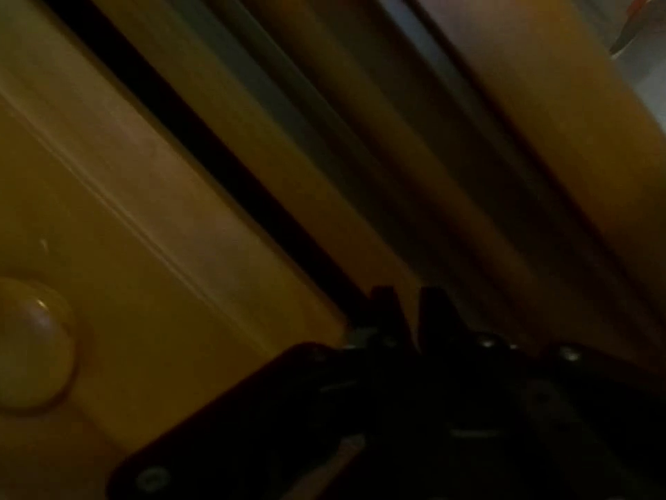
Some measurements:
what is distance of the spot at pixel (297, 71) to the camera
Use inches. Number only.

6.7

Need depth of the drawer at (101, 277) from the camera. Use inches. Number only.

6.2

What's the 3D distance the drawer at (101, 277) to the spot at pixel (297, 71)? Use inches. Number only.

3.6

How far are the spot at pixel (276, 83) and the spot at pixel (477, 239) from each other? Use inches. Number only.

3.5

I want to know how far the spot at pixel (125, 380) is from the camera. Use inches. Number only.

6.6

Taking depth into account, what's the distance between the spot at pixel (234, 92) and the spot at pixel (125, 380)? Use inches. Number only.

4.3

